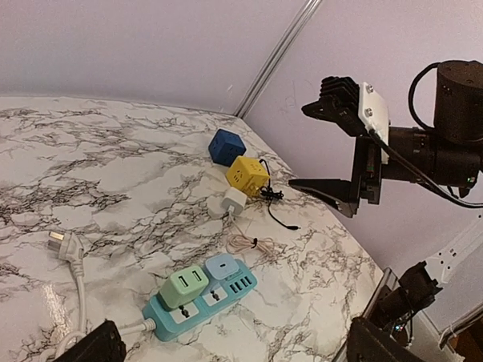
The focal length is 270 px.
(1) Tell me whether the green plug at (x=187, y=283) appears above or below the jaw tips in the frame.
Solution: Above
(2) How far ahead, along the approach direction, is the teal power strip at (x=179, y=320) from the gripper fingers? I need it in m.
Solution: Approx. 0.123 m
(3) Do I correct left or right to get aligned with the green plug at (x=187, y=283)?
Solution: Left
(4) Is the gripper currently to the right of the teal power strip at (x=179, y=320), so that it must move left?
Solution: Yep
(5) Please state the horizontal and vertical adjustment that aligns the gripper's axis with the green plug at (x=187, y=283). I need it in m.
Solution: Left by 0.045 m, down by 0.095 m
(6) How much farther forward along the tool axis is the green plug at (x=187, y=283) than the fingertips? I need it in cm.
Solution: Approx. 13.2 cm
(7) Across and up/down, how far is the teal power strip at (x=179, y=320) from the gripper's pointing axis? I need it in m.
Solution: Left by 0.057 m, down by 0.142 m
